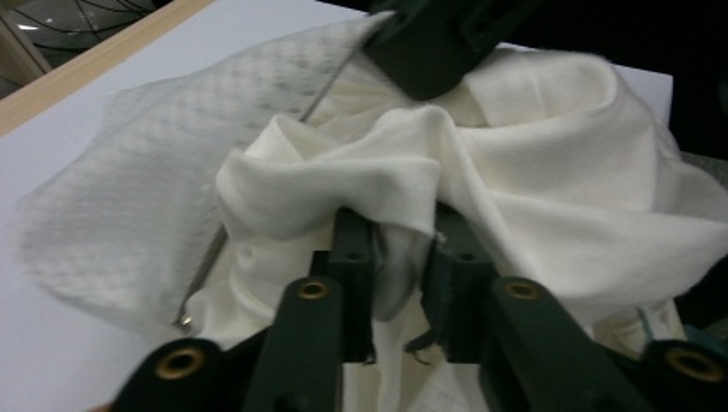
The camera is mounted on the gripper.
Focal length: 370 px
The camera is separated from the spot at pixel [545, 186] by 0.096 metres.
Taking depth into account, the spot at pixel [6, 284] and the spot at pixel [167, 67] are 0.237 metres apart.
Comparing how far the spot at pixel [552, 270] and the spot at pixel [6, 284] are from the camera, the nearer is the spot at pixel [552, 270].
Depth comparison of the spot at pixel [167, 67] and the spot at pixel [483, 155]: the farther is the spot at pixel [167, 67].
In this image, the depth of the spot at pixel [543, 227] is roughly 0.088 metres.
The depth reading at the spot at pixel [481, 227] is 0.086 metres.
